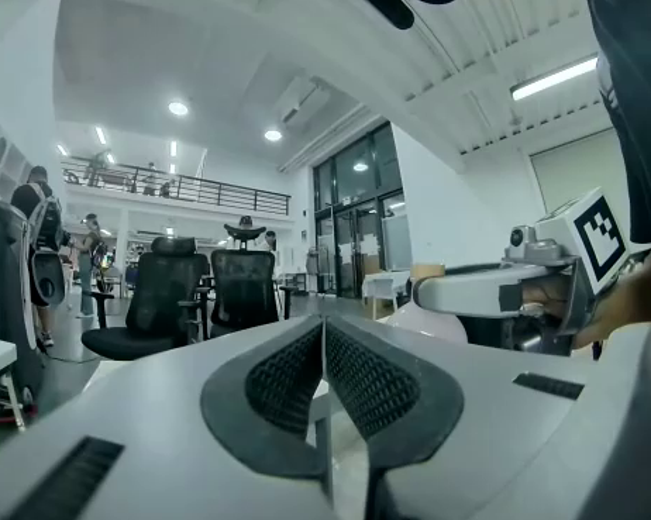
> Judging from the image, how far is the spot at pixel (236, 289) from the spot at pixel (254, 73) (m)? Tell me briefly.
About 5.00 meters, straight-line.
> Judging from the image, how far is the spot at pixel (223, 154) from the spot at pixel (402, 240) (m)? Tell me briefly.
About 6.33 meters, straight-line.
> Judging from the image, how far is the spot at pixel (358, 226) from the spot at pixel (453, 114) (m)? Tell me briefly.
About 3.73 meters, straight-line.
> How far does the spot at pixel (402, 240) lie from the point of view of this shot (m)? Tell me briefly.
Close to 4.68 meters.
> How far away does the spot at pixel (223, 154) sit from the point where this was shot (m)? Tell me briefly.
Around 6.27 meters.
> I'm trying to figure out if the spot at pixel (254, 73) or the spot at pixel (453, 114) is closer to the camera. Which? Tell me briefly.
That would be the spot at pixel (453, 114).
